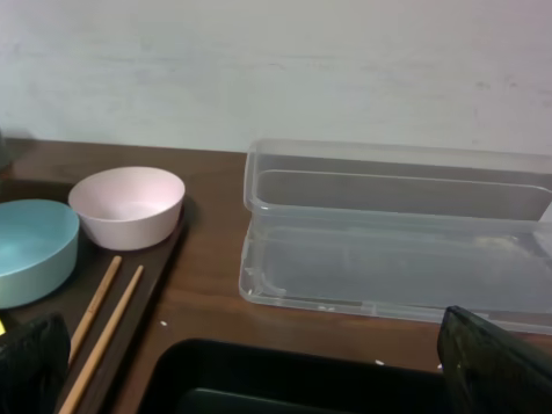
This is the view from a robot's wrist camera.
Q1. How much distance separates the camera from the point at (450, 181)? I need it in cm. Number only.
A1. 43.7

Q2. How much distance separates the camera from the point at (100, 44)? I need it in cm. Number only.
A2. 54.2

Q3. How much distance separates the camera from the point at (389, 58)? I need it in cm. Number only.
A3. 54.2

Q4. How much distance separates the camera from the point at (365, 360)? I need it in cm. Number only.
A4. 29.1

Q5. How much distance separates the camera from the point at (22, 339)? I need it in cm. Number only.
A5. 7.4

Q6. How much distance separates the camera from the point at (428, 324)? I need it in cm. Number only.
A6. 32.7

